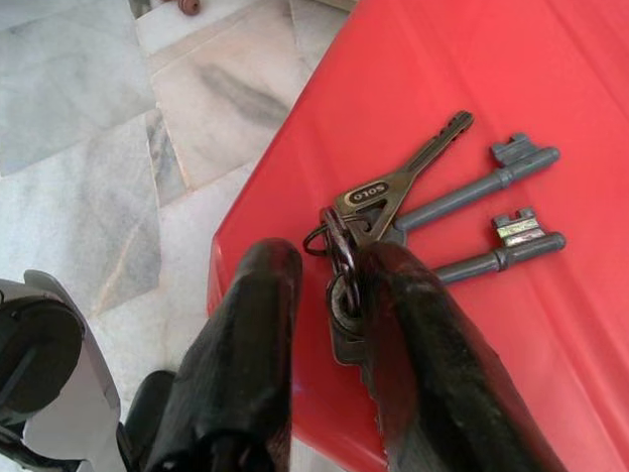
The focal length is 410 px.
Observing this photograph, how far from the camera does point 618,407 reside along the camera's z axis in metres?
0.10

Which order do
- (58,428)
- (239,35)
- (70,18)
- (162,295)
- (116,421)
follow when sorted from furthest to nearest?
(70,18)
(239,35)
(162,295)
(116,421)
(58,428)

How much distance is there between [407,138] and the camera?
0.14m

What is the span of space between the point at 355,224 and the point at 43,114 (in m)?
0.88

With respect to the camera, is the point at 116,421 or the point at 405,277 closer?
the point at 405,277

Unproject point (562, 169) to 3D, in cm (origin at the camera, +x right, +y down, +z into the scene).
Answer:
(7.5, -2.0, 12.2)

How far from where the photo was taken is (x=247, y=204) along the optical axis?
137mm

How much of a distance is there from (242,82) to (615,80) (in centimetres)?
67.3

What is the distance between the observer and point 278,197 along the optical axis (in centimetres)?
13.5

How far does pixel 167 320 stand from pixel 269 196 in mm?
530

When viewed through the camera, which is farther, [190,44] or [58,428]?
[190,44]

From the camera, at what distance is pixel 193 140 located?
699 millimetres

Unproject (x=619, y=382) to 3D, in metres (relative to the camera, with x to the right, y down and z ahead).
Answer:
(0.077, 0.037, 0.102)

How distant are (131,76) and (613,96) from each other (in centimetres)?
83.2

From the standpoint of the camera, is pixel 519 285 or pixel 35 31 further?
pixel 35 31

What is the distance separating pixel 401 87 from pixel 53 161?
794 mm

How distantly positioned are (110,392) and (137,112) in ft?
1.77

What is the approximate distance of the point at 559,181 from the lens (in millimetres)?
121

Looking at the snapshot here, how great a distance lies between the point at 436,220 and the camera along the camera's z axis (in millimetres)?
124

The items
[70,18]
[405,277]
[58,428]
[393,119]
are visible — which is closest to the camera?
[405,277]

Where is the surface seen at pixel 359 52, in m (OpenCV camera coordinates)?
(0.016, -0.068, 0.148)

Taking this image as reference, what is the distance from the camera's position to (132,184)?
2.272 ft

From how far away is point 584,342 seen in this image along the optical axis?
0.11 meters
